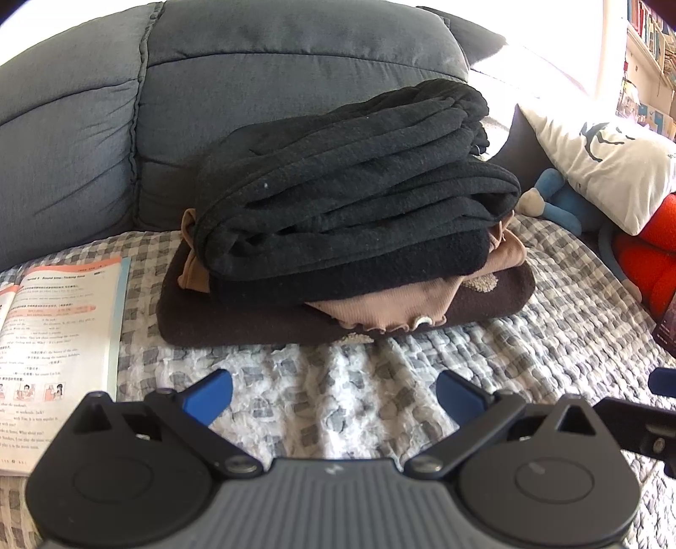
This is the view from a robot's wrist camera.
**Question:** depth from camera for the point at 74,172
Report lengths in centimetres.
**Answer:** approximately 33.4 cm

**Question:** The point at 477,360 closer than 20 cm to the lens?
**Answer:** no

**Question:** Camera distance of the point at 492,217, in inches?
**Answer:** approximately 9.2 in

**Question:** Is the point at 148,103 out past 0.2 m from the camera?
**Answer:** yes

